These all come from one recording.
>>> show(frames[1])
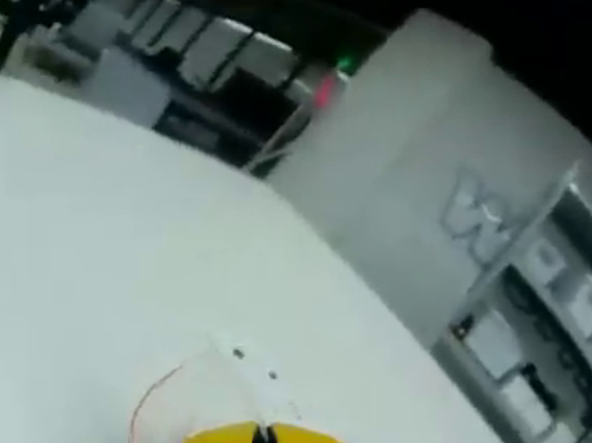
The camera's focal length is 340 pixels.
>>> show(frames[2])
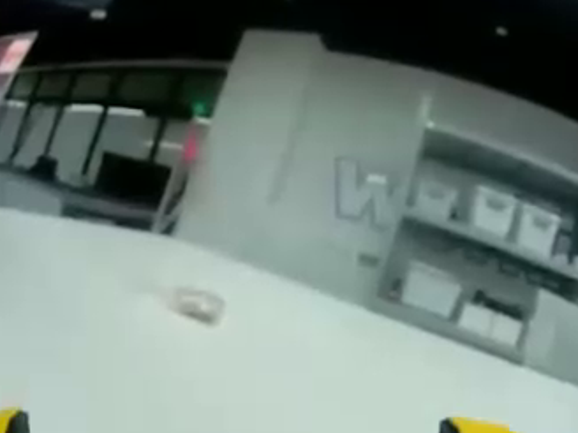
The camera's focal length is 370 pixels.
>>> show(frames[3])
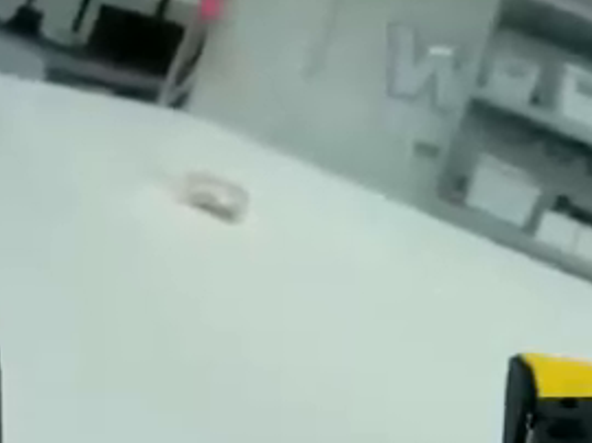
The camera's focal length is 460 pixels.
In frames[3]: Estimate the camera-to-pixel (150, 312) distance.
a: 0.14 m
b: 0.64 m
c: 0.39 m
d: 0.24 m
d: 0.24 m
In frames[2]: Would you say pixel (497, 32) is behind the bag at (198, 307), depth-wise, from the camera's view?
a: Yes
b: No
a: Yes
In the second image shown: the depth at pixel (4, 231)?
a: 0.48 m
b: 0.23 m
a: 0.48 m
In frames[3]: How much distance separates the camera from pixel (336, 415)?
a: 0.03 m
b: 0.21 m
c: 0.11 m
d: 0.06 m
b: 0.21 m
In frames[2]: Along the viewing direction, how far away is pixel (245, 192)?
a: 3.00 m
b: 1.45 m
a: 3.00 m
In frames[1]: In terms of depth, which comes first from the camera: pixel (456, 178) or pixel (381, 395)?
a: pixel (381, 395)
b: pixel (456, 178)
a: pixel (381, 395)
